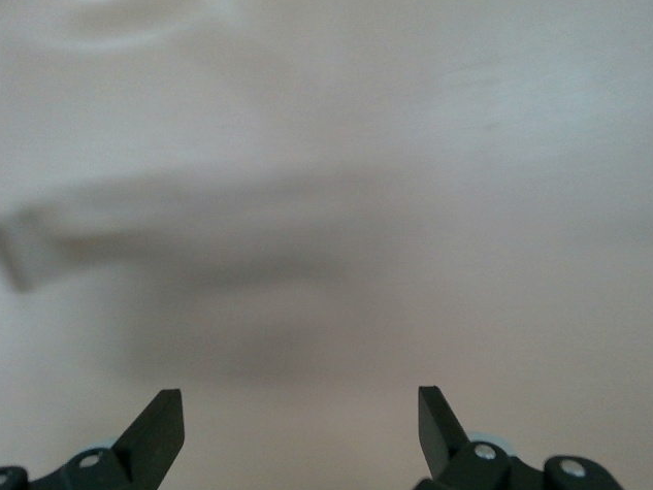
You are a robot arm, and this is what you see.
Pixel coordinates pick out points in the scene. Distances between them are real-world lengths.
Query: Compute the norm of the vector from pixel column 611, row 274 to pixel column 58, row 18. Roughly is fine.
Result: 0.75 metres
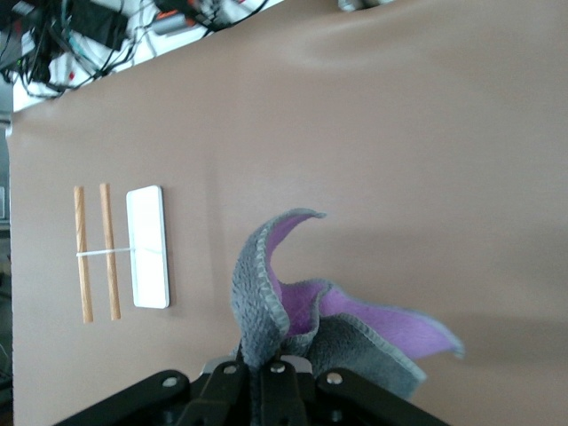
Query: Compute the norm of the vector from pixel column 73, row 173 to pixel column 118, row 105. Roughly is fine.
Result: 0.25 metres
